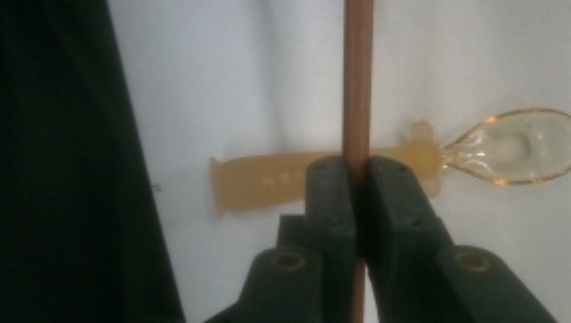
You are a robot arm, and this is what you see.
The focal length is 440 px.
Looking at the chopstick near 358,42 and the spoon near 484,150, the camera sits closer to the chopstick.
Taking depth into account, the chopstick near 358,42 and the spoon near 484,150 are 3.9 in apart.
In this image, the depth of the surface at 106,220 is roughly 6.8 in.
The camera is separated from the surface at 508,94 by 6.3 in.
